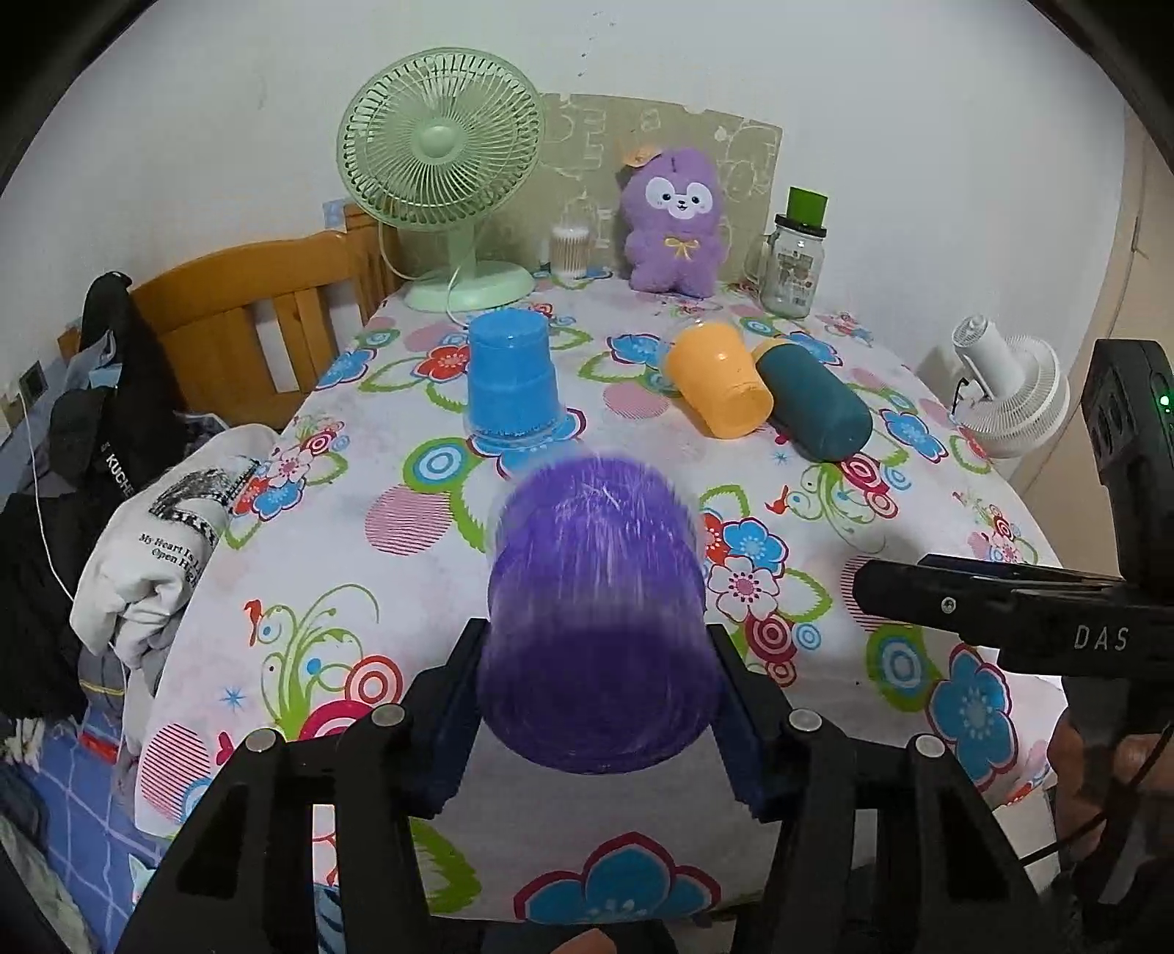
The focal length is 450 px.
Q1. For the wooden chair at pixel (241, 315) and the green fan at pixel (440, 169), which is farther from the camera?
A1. wooden chair

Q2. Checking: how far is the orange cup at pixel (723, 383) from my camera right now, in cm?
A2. 29.6

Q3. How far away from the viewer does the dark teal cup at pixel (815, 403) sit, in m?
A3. 0.297

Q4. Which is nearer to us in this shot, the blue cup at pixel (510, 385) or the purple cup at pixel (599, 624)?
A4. purple cup

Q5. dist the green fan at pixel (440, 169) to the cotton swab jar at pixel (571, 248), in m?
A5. 0.255

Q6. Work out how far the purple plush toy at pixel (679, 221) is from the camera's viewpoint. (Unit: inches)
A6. 19.2

